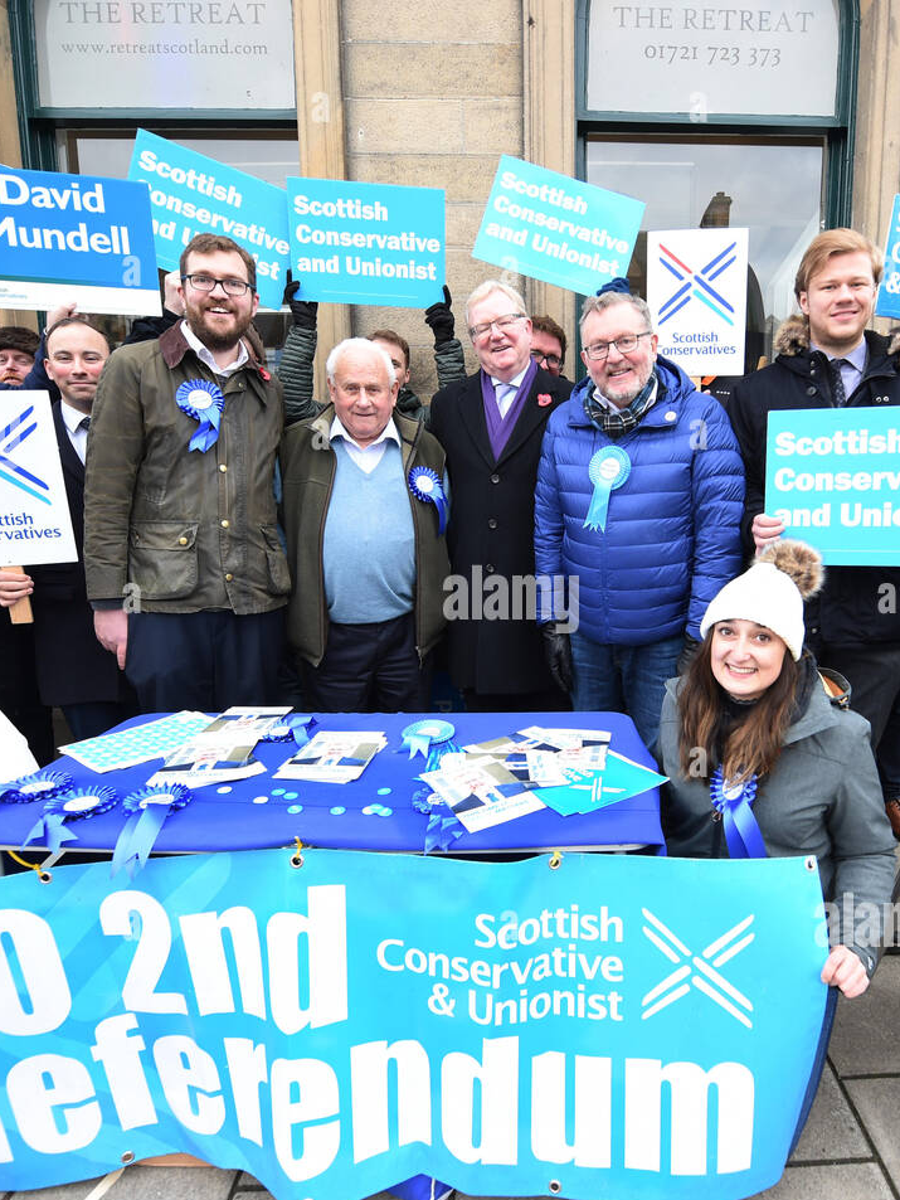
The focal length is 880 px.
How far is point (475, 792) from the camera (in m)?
2.111
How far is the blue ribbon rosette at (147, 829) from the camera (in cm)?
199.5
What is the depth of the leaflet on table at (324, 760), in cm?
239.5
